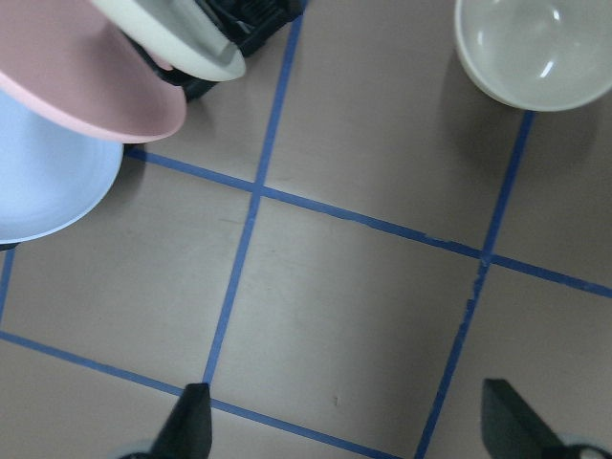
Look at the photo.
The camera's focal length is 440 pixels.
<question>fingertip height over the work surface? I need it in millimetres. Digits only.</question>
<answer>300</answer>
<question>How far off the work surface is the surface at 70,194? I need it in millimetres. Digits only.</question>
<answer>43</answer>
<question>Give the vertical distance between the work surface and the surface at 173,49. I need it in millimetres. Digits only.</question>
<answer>160</answer>
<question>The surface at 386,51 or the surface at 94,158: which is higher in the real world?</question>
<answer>surface at 94,158</answer>
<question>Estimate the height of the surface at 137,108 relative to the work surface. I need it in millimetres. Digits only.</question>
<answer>87</answer>
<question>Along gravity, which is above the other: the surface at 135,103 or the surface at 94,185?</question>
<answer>surface at 135,103</answer>
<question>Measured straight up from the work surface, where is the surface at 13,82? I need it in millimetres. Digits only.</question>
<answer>186</answer>
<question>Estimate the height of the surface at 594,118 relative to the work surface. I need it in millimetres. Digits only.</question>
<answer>0</answer>
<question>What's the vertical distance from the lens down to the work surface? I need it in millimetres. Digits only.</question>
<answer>453</answer>
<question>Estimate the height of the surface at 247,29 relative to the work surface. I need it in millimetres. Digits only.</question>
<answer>28</answer>
